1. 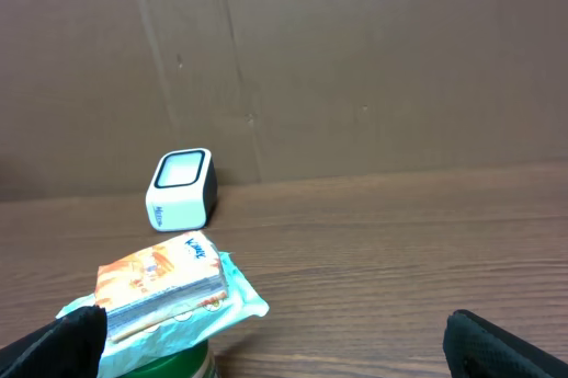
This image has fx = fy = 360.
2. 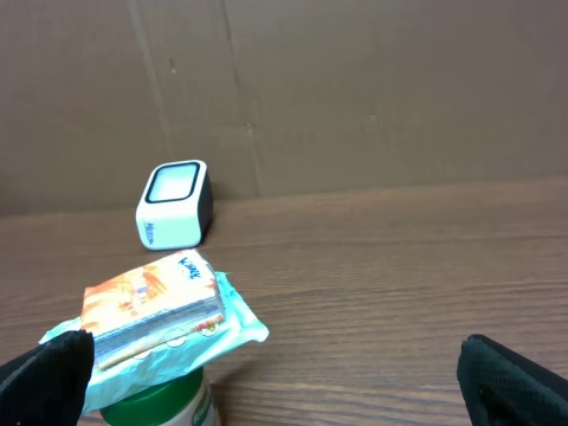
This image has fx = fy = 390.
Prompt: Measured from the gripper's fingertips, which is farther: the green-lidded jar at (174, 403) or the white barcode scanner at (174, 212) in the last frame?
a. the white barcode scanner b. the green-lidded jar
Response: a

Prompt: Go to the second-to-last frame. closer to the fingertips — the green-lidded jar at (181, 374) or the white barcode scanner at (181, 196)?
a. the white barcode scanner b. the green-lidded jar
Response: b

